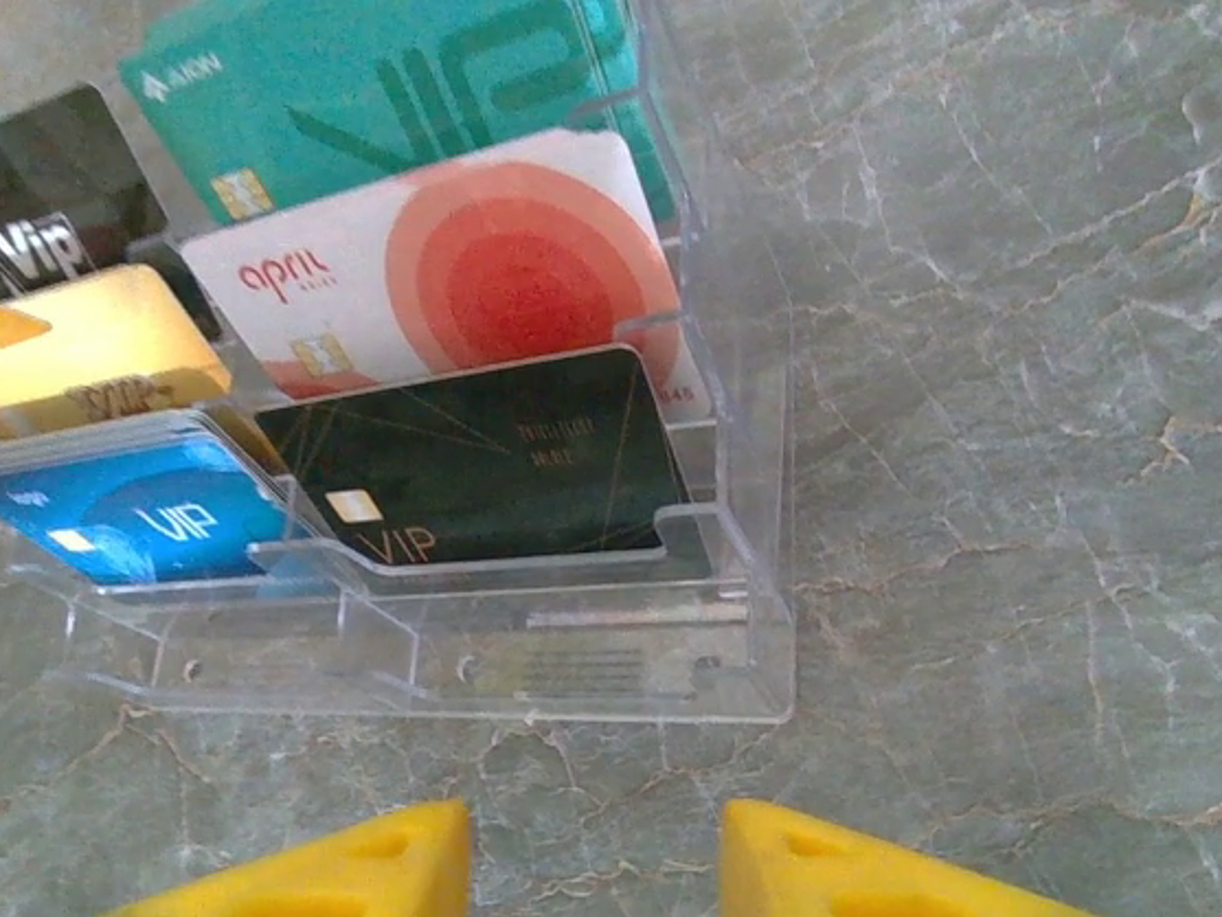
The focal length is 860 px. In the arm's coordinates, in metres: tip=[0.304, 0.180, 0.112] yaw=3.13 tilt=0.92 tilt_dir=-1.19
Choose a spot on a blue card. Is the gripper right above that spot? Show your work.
Blue card: pixel (174, 510)
Where the gripper would land: (805, 846)
Error right in the picture ≈ -0.125 m
Error up in the picture ≈ 0.073 m
Picture right, in the arm's axes = (cos(yaw), sin(yaw)) = (cos(3.13), sin(3.13)) = (-1.000, 0.012)
Picture up, in the arm's axes = (-sin(yaw), cos(yaw)) = (-0.012, -1.000)
Move = error right * picture right + error up * picture up = -0.125 * (-1.000, 0.012) + 0.073 * (-0.012, -1.000) = (0.124, -0.074) m
Goal = tip + move = (0.304, 0.180) + (0.124, -0.074) = (0.428, 0.106) m
Distance to move = sqrt(0.124^2 + (-0.074)^2) = 0.144 m
Lined up (within 0.02 m)? 0.144 >= 0.02, so no
